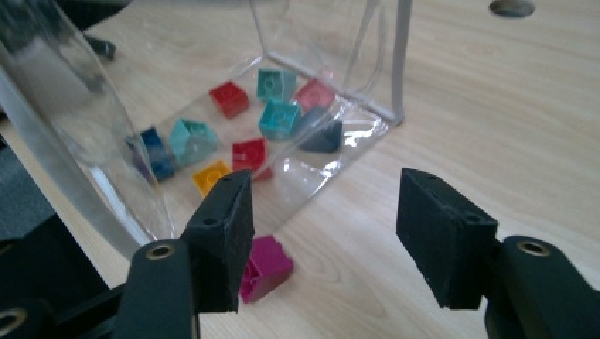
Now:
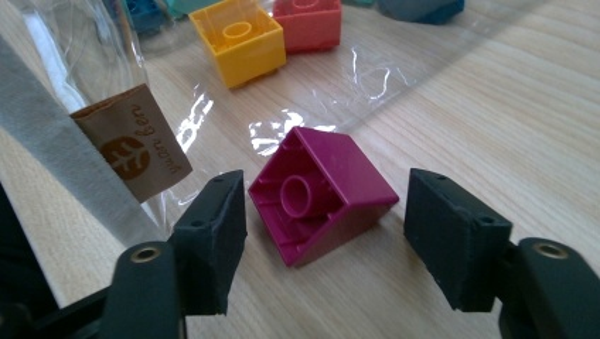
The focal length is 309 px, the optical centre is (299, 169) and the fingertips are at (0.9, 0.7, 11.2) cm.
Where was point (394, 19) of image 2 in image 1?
[303, 150]
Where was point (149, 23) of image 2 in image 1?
[165, 173]
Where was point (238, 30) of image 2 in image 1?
[215, 177]
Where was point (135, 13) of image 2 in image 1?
[157, 170]
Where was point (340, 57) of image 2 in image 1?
[274, 181]
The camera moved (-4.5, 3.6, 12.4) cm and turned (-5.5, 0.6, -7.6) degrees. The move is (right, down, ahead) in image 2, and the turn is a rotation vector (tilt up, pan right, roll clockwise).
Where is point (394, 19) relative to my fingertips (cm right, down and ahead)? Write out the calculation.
Match in image 1: (303, 150)
Lens distortion: small
Corrected for the turn = (303, 150) rotated by (5.5, -0.6, 7.6) degrees = (304, 121)
Shift in y = 121 - 19 = 102 px
Pixels from centre = 121 - 169 = -48 px
Depth = (focal length · move down - pixels from centre · move ahead) / shift = (309 · 3.6 - (-48) · 12.4) / 102 = (1112.4 - (-595.2)) / 102 = 1707.6 / 102 = 16.7 cm
Right of the camera = (x - centre x) · depth / focal length = (394 - 299) · 16.7 / 309 = 5.1 cm
Down from the camera = (y - centre y) · depth / focal length = (19 - 169) · 16.7 / 309 = -8.1 cm
From the fingertips = (right, down, depth) - fingertips = (5.1, -8.1, 16.7) - (0.9, 0.7, 11.2) = (4.2, -8.8, 5.5) cm
Between the fingers? no
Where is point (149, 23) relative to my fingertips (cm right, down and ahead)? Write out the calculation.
Match in image 1: (165, 173)
Lens distortion: small
Corrected for the turn = (165, 173) rotated by (5.5, -0.6, 7.6) degrees = (163, 125)
Shift in y = 125 - 23 = 102 px
Pixels from centre = 125 - 169 = -44 px
Depth = (focal length · move down - pixels from centre · move ahead) / shift = (309 · 3.6 - (-44) · 12.4) / 102 = (1112.4 - (-545.6)) / 102 = 1658 / 102 = 16.3 cm
Right of the camera = (x - centre x) · depth / focal length = (149 - 299) · 16.3 / 309 = -7.9 cm
Down from the camera = (y - centre y) · depth / focal length = (23 - 169) · 16.3 / 309 = -7.7 cm
From the fingertips = (right, down, depth) - fingertips = (-7.9, -7.7, 16.3) - (0.9, 0.7, 11.2) = (-8.8, -8.4, 5.1) cm
Between the fingers? no
